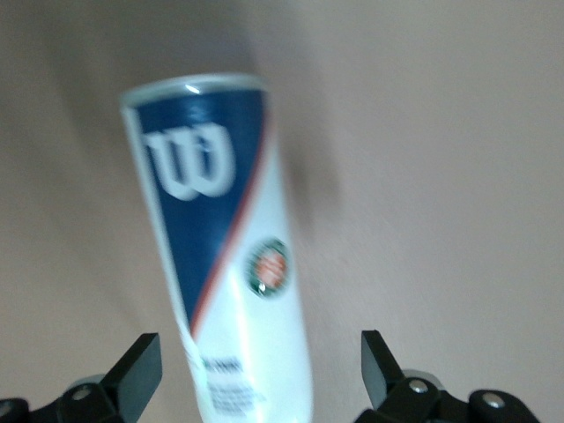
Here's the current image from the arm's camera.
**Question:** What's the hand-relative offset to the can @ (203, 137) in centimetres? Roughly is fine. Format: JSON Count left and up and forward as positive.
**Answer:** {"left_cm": 2, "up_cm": 9, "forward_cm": -1}

